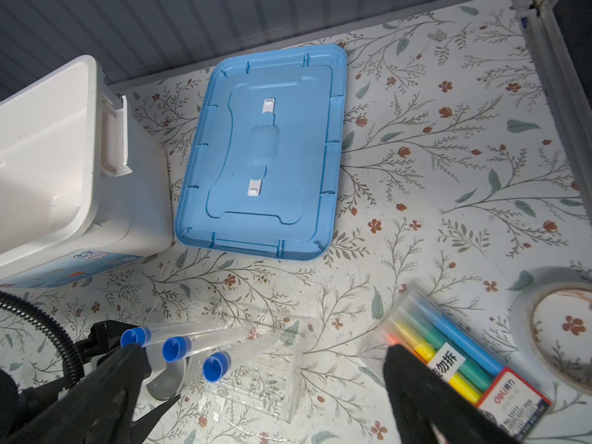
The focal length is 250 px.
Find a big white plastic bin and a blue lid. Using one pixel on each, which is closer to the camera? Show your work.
Big white plastic bin: at (46, 202), depth ≈ 50.4 cm
Blue lid: at (261, 181), depth ≈ 38.3 cm
Compare the depths: 38.3 < 50.4
Answer: blue lid
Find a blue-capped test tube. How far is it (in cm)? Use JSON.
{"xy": [234, 356], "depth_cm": 19.1}
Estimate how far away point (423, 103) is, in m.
0.35
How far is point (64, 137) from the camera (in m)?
0.41
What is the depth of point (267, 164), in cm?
38.9
